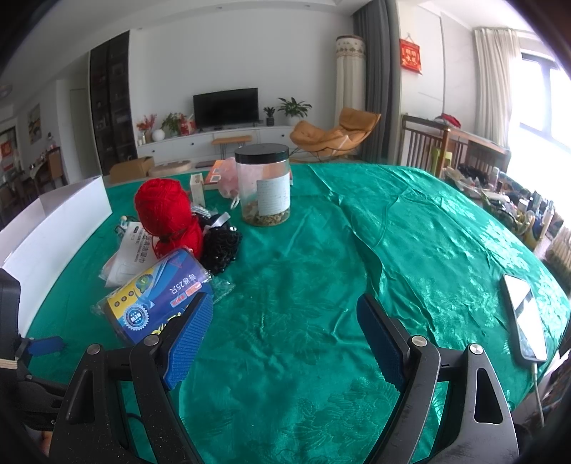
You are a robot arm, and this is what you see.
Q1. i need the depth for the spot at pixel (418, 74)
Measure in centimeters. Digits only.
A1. 161.7

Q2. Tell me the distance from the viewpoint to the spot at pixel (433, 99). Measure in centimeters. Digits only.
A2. 178.6

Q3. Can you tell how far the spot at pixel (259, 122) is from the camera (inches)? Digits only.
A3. 103.7

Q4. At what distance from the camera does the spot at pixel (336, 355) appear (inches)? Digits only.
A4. 6.6

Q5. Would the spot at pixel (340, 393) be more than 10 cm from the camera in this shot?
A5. Yes.

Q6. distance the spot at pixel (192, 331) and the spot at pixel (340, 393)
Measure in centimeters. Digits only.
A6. 12.9

